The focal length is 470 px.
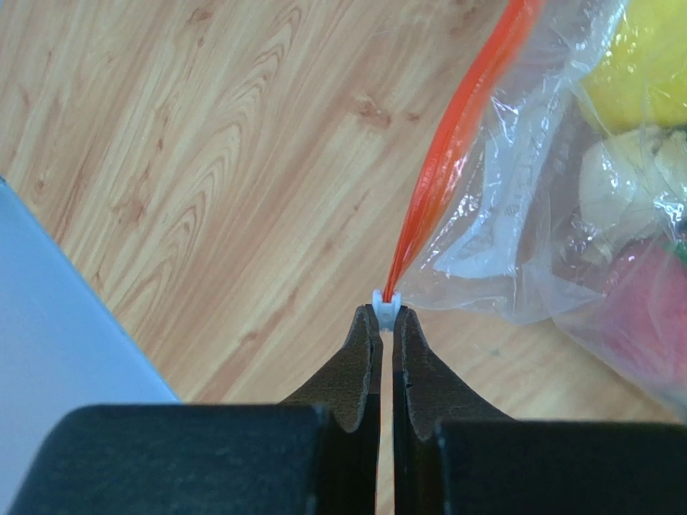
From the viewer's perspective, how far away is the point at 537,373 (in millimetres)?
293

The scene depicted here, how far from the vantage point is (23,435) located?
1.367 feet

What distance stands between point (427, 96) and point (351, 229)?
10.9 centimetres

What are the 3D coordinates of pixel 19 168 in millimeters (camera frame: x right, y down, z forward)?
(-349, -96, 539)

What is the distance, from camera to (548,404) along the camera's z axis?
0.291 m

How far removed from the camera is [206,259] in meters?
0.422

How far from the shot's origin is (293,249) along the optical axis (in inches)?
14.78

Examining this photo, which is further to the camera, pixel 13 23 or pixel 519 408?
pixel 13 23

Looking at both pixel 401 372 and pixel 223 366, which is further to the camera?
pixel 223 366

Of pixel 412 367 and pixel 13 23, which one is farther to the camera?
pixel 13 23

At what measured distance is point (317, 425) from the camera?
3.5 centimetres

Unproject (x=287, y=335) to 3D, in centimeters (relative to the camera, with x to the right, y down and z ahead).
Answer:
(-4.5, 6.4, 38.8)

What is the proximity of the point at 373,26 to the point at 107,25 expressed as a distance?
273 millimetres

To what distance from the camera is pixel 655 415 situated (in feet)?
0.854

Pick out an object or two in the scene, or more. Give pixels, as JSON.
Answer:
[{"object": "orange zipper", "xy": [454, 150]}]

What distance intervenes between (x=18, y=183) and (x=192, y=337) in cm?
28.3

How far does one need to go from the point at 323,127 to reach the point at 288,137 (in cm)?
3.2

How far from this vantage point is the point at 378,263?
1.118ft
